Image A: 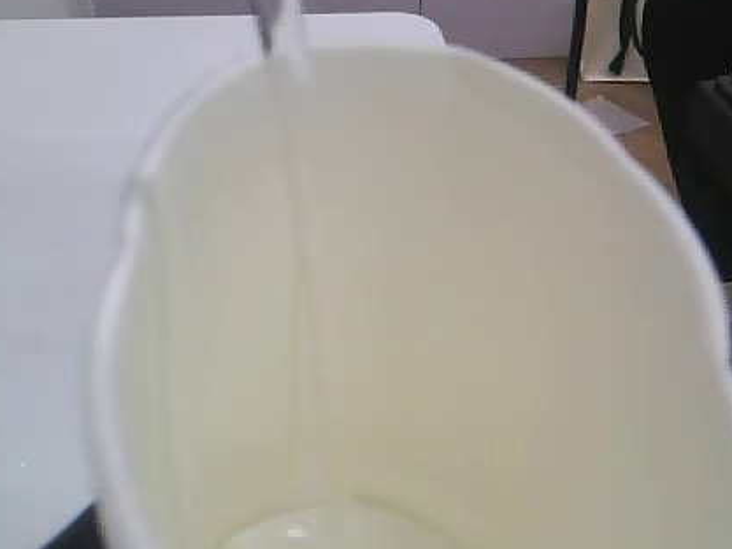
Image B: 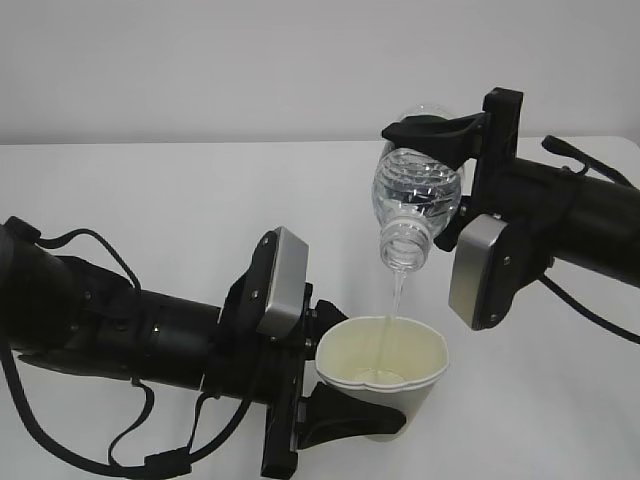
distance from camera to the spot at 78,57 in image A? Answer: Estimated at 19.2 inches.
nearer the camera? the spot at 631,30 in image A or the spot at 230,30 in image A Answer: The nearer one is the spot at 230,30 in image A.
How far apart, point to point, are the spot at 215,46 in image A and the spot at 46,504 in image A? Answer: Around 12.8 inches, point to point.
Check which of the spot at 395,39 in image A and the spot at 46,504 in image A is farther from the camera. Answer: The more distant is the spot at 395,39 in image A.
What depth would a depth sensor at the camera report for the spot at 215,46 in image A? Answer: It's about 19.7 inches away.
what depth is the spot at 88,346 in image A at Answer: Depth: 11.6 inches.
